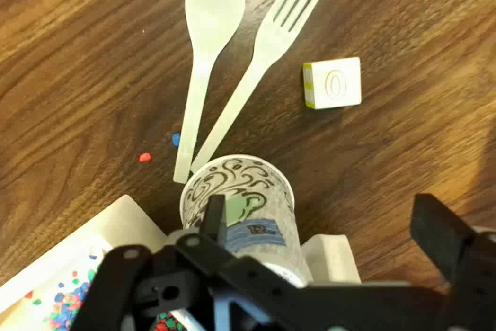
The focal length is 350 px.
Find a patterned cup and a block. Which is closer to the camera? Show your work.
Patterned cup: pixel (265, 212), depth ≈ 19.1 cm
Block: pixel (336, 85), depth ≈ 21.7 cm
Depths: 19.1 < 21.7
Answer: patterned cup
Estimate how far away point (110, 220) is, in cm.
24.5
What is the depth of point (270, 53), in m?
0.23
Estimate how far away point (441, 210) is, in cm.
13.7
